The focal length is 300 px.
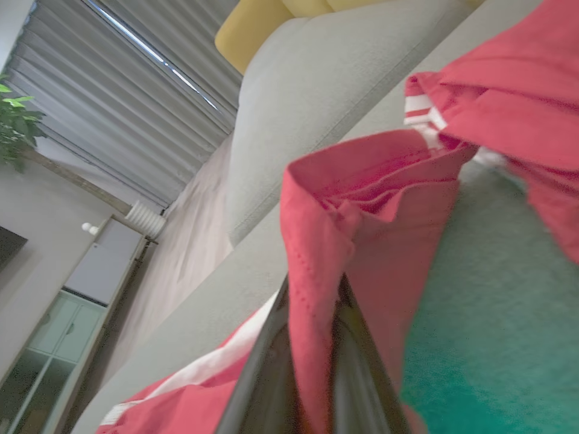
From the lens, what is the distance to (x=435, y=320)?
11.9 cm

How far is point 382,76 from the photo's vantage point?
1.446ft

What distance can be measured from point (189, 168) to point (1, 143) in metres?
1.68

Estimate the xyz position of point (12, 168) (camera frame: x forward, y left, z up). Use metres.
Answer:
(2.853, 2.528, 0.441)

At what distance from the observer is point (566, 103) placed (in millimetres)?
92

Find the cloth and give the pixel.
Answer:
(360, 198)

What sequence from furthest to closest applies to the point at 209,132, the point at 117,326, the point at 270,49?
the point at 209,132, the point at 117,326, the point at 270,49

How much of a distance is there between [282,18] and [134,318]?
2.42 meters

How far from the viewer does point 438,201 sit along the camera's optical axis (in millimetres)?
135

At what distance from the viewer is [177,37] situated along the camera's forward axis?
313.1 centimetres

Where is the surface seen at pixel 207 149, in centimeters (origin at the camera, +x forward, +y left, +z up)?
(371.4, 97.6, 79.8)

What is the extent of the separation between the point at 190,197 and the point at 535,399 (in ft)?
10.71

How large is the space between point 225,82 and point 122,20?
1.05 metres

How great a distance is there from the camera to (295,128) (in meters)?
0.53

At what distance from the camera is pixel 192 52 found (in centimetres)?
320.5

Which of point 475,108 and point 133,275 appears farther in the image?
point 133,275

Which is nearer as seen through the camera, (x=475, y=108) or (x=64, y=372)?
(x=475, y=108)

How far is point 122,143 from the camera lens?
3.60 m
